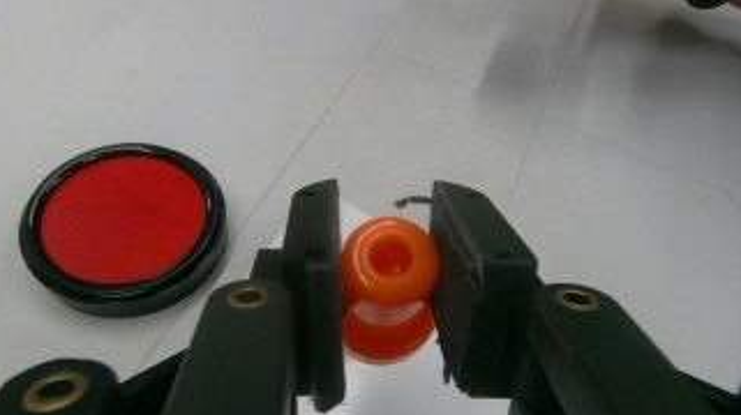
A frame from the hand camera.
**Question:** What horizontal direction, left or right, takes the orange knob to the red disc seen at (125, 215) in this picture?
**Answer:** Left.

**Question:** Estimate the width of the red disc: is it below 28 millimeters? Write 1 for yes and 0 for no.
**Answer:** 0

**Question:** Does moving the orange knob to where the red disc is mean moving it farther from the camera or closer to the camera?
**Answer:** Farther.

